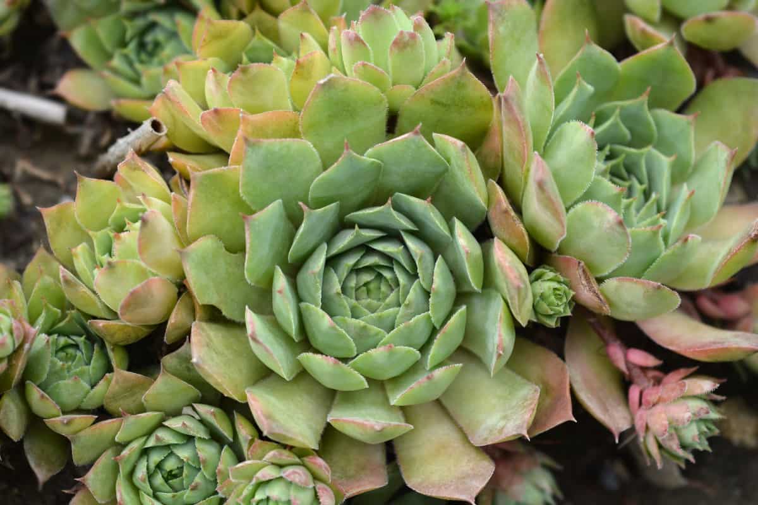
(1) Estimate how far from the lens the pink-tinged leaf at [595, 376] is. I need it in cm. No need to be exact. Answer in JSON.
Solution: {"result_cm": 29}
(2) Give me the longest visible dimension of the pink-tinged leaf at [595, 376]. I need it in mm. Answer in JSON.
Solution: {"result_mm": 34}
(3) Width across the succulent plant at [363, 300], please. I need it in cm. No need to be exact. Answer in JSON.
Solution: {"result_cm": 10}
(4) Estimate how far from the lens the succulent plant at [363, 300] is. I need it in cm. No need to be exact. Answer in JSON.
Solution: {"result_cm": 27}
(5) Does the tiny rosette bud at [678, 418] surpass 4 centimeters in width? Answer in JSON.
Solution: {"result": false}
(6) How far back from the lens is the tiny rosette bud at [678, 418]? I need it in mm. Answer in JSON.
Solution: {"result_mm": 269}
